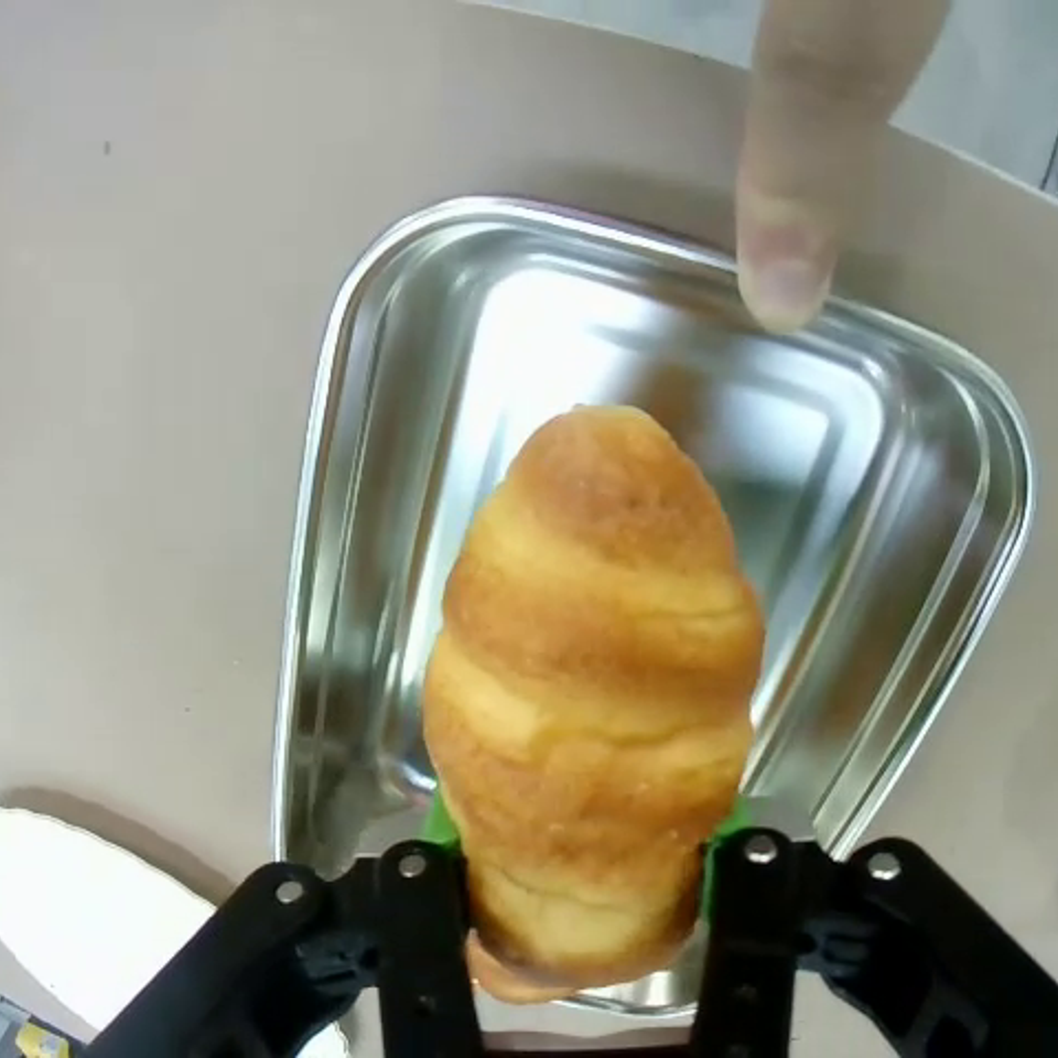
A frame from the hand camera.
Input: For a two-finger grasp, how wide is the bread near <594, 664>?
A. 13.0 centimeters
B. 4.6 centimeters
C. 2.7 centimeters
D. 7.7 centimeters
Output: B. 4.6 centimeters
